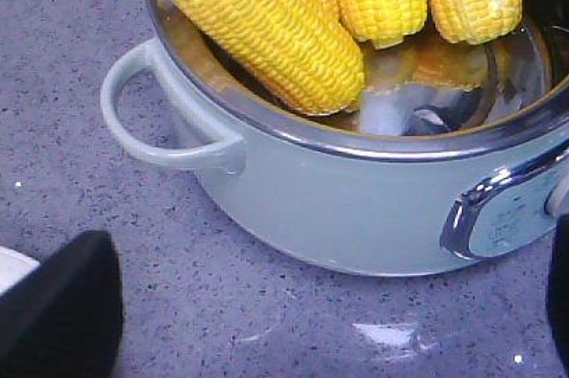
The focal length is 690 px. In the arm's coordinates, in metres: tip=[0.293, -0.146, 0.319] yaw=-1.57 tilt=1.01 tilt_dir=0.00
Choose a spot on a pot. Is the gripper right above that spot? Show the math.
Pot: at (347, 200)
Where the gripper would land: below the picture
Error right in the picture ~ 0.009 m
Error up in the picture ~ 0.086 m
Picture right, in the arm's axes = (cos(yaw), sin(yaw)) = (cos(-1.57), sin(-1.57)) = (0.001, -1.000)
Picture up, in the arm's axes = (-sin(yaw), cos(yaw)) = (1.000, 0.001)
Move = error right * picture right + error up * picture up = 0.009 * (0.001, -1.000) + 0.086 * (1.000, 0.001) = (0.086, -0.009) m
New position = tip + move = (0.293, -0.146) + (0.086, -0.009) = (0.379, -0.155) m
Distance to move = sqrt(0.086**2 + (-0.009)**2) = 0.086 m
Lined up (within 0.02 m)? 0.086 >= 0.02, so no
